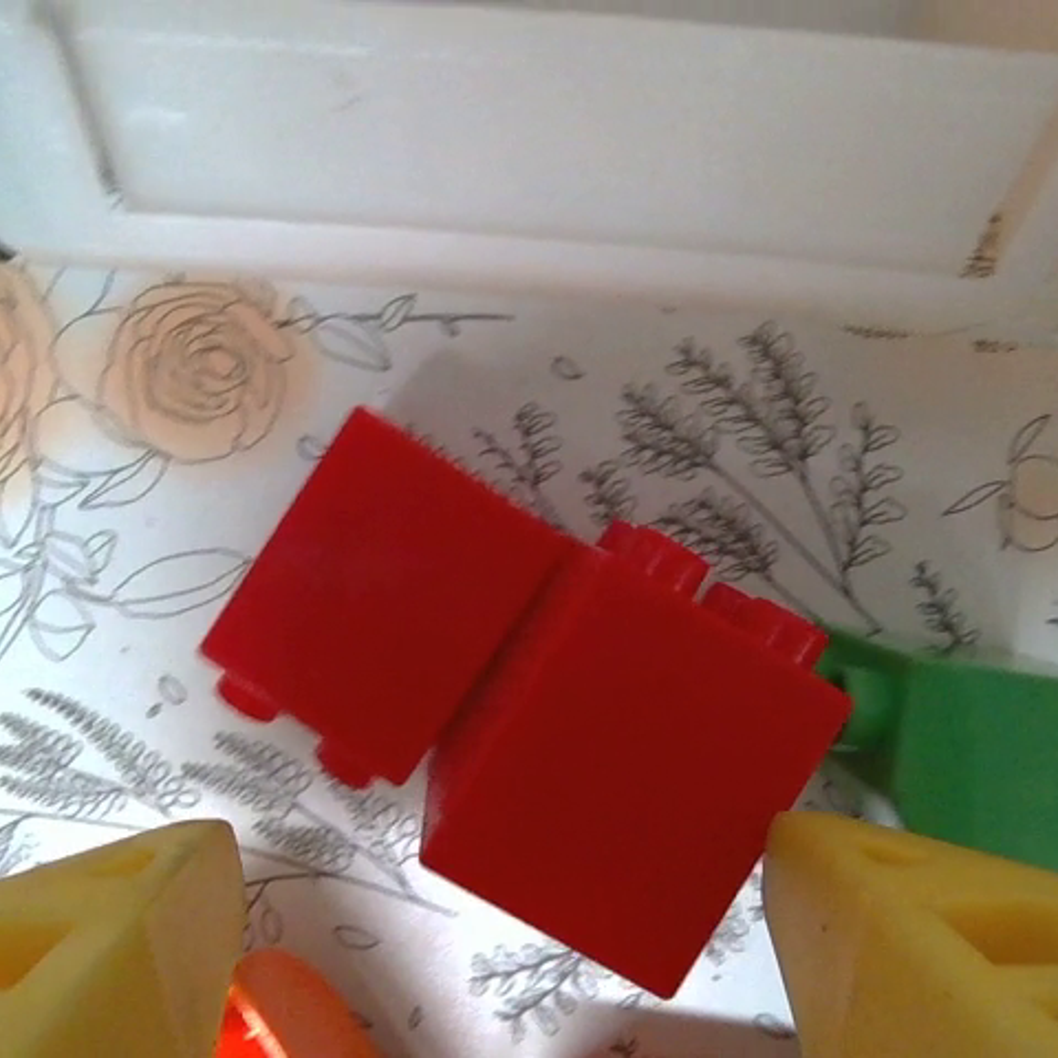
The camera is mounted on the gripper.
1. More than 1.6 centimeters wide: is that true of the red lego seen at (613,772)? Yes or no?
yes
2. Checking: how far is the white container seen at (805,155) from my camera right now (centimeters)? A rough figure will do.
around 8 centimeters
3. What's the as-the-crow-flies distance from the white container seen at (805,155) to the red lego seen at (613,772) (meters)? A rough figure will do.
around 0.06 meters
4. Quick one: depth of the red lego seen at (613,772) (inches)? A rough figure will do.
around 4 inches
